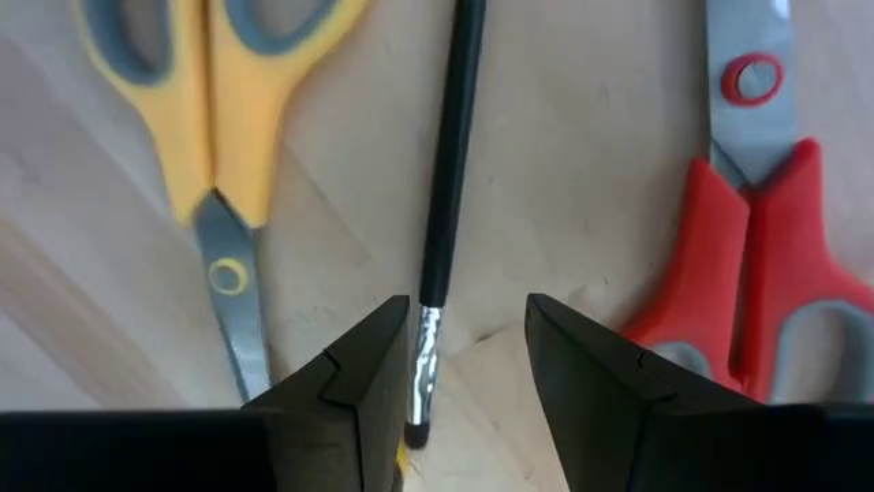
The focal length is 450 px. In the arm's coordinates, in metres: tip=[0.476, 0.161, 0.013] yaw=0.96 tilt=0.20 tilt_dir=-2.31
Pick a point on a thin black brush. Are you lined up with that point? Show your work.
Thin black brush: at (451, 163)
Spot straight below the gripper: (483, 293)
Gap right in the picture ~ -0.009 m
Gap up in the picture ~ 0.035 m
Picture right, in the arm's axes = (cos(yaw), sin(yaw)) = (cos(0.96), sin(0.96)) = (0.574, 0.819)
Picture up, in the arm's axes = (-sin(yaw), cos(yaw)) = (-0.819, 0.574)
Move = gap right * picture right + gap up * picture up = -0.009 * (0.574, 0.819) + 0.035 * (-0.819, 0.574) = (-0.034, 0.013) m
Goal = tip + move = (0.476, 0.161) + (-0.034, 0.013) = (0.442, 0.174) m
Length of the move = sqrt((-0.034)**2 + 0.013**2) = 0.036 m
Lined up (within 0.02 m)? 0.036 >= 0.02, so no
